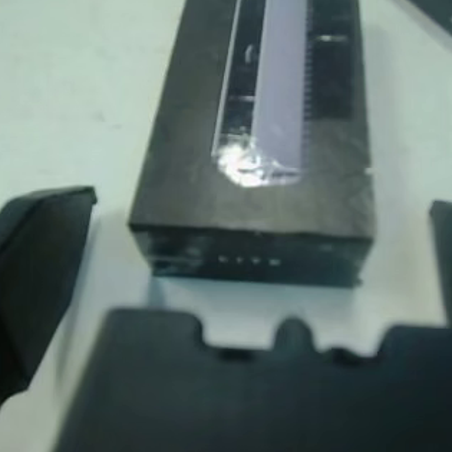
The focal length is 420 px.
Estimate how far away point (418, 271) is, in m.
0.110
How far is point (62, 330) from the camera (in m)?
0.102
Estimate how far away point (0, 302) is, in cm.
7.4
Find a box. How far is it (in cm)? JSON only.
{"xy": [254, 190], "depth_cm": 9.4}
